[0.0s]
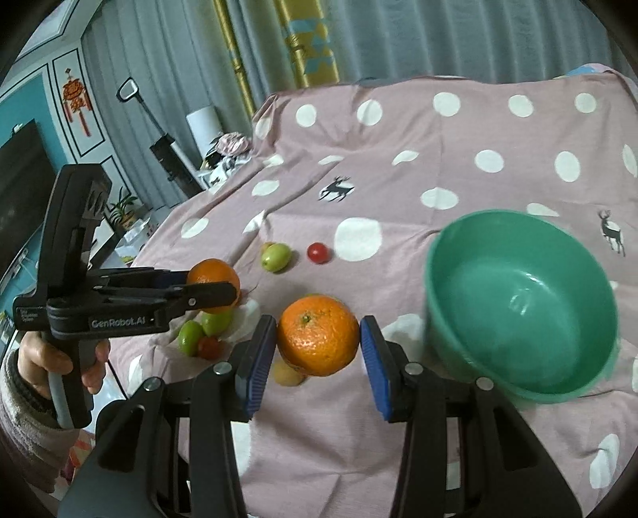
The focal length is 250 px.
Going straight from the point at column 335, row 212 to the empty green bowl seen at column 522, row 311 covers 320 millimetres.
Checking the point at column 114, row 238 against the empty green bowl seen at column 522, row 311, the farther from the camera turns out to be the point at column 114, row 238.
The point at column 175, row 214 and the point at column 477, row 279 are 642 millimetres apart.
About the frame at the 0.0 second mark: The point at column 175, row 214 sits 538 millimetres from the camera.
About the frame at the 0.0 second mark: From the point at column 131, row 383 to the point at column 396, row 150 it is 700 millimetres.
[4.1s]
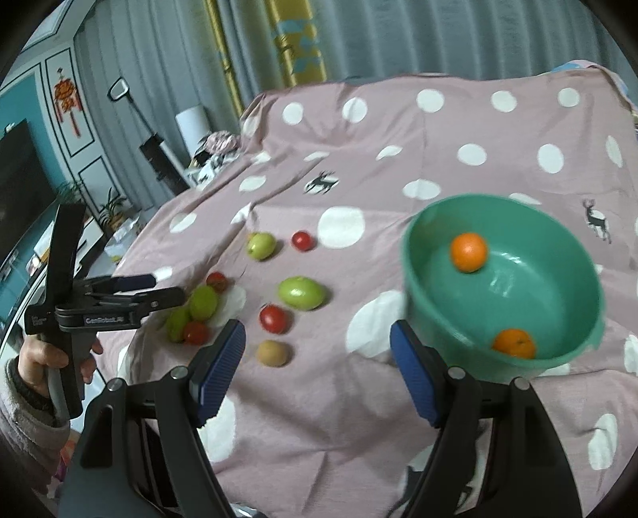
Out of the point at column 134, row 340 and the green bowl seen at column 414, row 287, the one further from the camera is the point at column 134, row 340.
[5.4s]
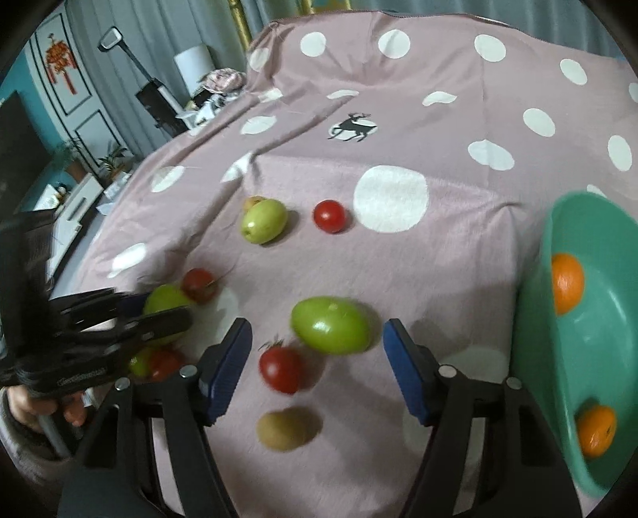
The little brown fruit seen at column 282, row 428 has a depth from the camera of 112 millimetres.
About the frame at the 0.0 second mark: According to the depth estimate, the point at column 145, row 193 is 1891 millimetres from the camera.
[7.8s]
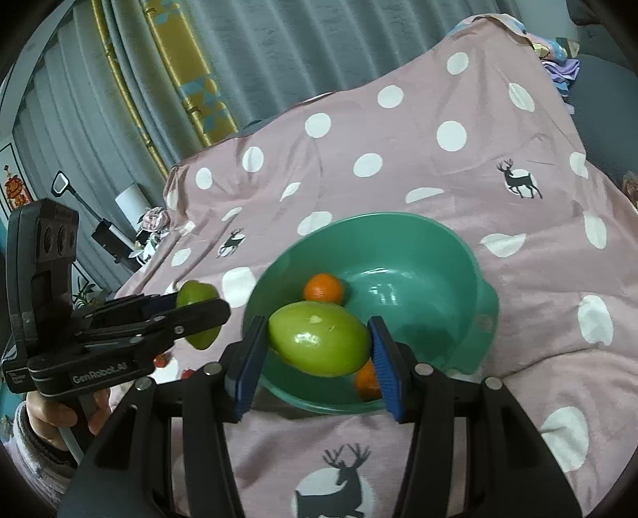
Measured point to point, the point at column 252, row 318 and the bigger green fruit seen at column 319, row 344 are 141 millimetres apart.
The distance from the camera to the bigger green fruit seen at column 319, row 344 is 96 millimetres.
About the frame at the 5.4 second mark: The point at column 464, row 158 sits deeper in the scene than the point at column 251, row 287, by 42 millimetres.
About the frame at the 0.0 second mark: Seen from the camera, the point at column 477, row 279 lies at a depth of 234 millimetres.
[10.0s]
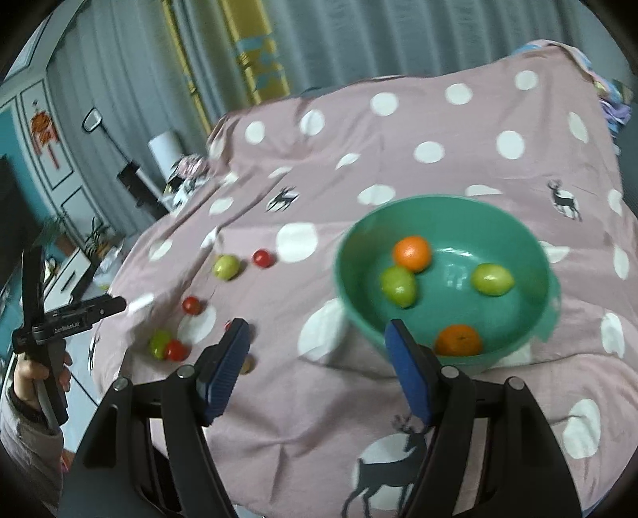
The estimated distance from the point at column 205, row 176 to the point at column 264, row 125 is 326 millimetres.
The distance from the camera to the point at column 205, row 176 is 808 millimetres.
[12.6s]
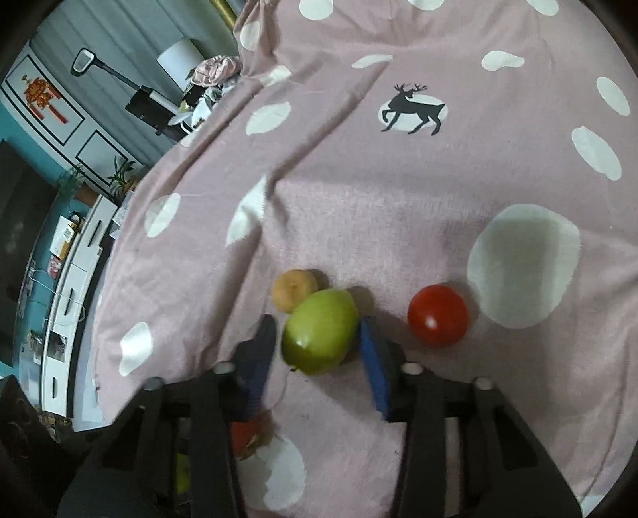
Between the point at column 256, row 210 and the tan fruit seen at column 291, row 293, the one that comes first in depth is the tan fruit seen at column 291, row 293.
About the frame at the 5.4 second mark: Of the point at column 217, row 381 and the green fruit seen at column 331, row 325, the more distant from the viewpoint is the green fruit seen at column 331, row 325.
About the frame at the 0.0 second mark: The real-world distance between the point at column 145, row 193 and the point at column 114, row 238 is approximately 565 millimetres.
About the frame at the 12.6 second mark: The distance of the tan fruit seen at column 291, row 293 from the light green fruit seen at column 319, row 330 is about 33 millimetres.
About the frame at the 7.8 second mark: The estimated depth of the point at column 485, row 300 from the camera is 135 millimetres.
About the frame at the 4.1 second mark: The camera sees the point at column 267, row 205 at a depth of 407 millimetres.
